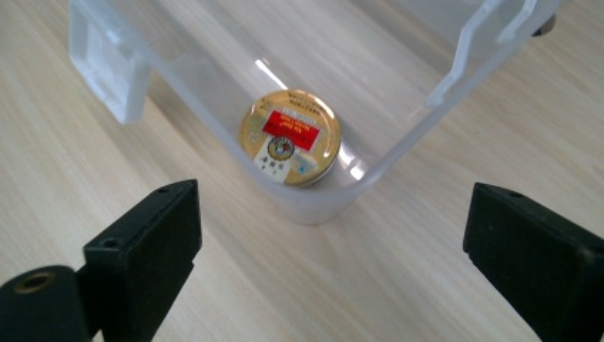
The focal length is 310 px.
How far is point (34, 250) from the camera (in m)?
0.21
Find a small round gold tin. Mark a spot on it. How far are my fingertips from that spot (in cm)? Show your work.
Where the fingertips would meet: at (326, 188), depth: about 11.2 cm
Small round gold tin: at (288, 136), depth: about 21.7 cm
Ahead = object depth - fingertip depth = 21.7 - 11.2 = 10.5 cm
Right of the fingertips: about -1.8 cm
Down from the fingertips: about -3.1 cm
Total distance = sqrt(ahead^2 + right^2 + down^2) = sqrt(10.5^2 + (-1.8)^2 + (-3.1)^2) = 11.1 cm
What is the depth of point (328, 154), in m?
0.21
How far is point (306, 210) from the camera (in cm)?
22.4
